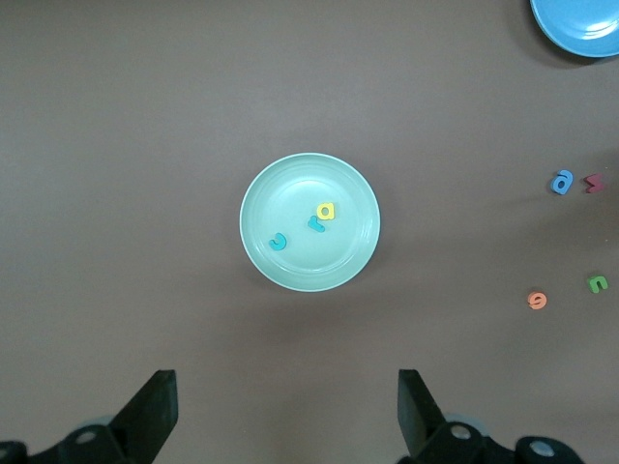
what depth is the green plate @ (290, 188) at Roughly 0.537 m
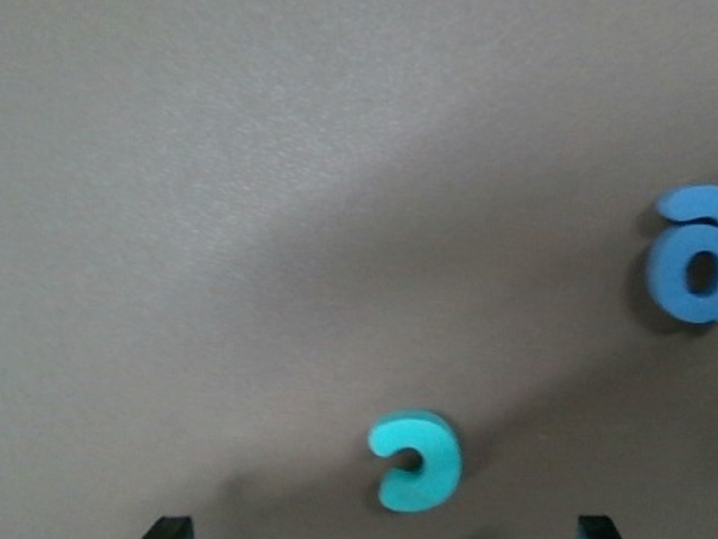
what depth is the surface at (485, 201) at Roughly 0.163 m
